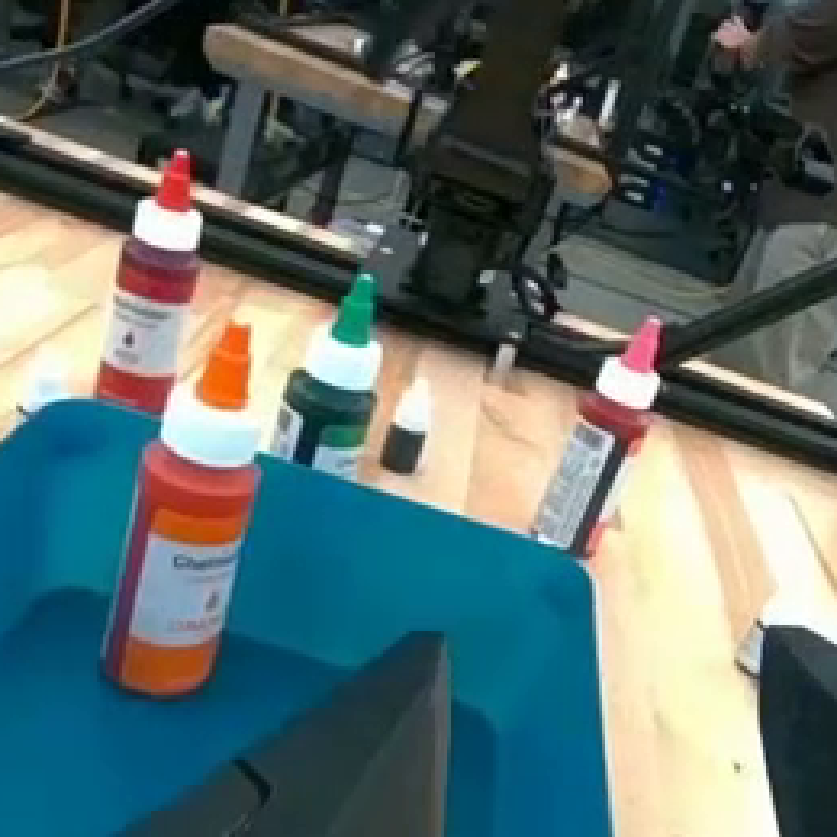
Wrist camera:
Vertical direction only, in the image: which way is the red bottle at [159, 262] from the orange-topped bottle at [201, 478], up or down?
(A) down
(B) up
(B) up
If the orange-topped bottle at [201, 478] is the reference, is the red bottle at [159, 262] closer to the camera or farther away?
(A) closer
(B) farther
(B) farther
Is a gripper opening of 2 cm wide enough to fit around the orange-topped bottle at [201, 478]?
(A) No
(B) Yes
(A) No
